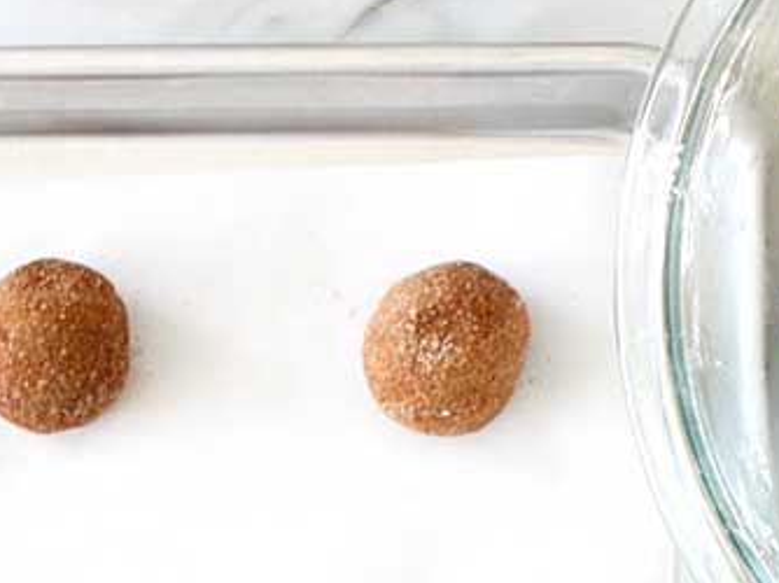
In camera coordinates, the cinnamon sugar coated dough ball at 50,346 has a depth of 29 inches.
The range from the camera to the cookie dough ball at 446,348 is 29 inches.
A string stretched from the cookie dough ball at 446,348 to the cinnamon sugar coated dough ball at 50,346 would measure 3 inches.
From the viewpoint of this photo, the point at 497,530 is 30 inches away.
